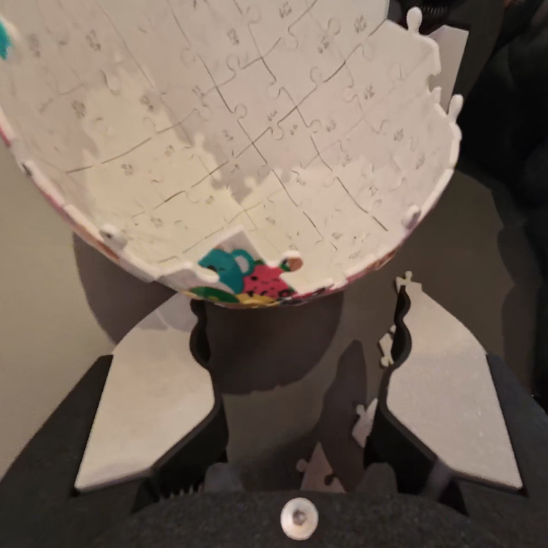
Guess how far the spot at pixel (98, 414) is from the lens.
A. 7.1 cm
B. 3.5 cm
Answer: A
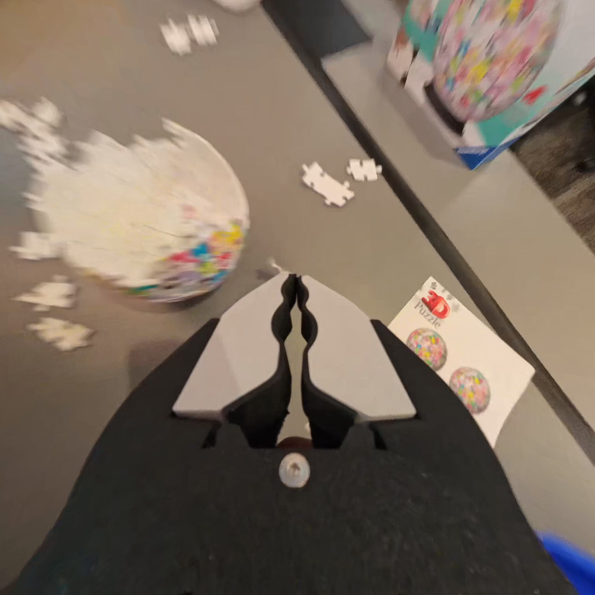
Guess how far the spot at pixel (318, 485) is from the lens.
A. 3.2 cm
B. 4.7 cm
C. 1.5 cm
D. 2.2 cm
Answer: B
